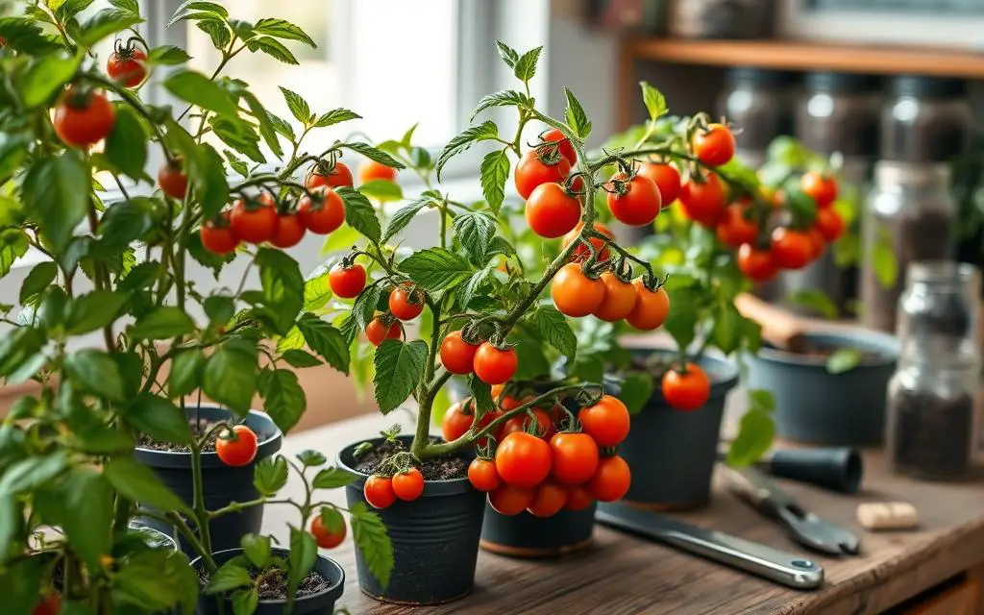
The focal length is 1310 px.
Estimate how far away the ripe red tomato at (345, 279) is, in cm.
98.7
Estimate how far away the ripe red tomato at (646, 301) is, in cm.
96.1
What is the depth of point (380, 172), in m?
1.23
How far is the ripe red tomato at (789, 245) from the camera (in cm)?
137.0
